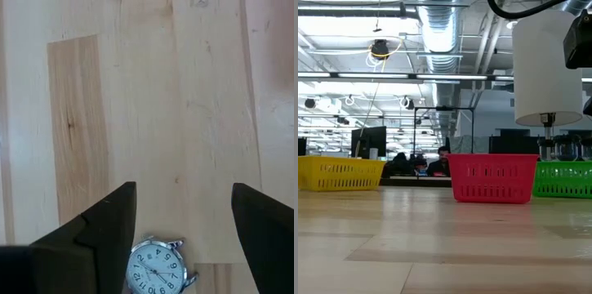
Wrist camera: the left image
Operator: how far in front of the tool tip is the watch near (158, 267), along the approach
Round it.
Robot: Around 3 centimeters to go.
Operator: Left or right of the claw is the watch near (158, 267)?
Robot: Left, judging by the image.
